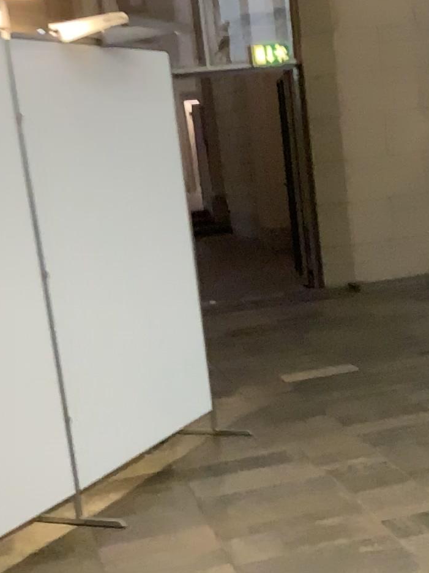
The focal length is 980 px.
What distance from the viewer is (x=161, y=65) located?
15.9ft

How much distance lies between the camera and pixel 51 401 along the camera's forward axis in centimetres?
396

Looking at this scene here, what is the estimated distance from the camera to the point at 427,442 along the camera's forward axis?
176 inches

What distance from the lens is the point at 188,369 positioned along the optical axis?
4977mm

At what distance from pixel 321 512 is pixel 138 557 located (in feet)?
2.46

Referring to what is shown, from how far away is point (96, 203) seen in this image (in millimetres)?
4309

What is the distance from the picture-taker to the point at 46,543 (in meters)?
3.86

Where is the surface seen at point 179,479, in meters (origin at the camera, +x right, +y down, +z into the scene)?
(-0.16, 0.87, 4.40)

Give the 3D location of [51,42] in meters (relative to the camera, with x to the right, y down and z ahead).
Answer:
(-0.66, -0.98, 4.13)

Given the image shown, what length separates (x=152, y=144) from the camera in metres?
4.75

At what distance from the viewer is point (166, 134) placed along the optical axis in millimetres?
4853

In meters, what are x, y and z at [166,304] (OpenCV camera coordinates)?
(-0.24, 0.09, 4.81)

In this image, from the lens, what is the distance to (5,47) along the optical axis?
385 cm
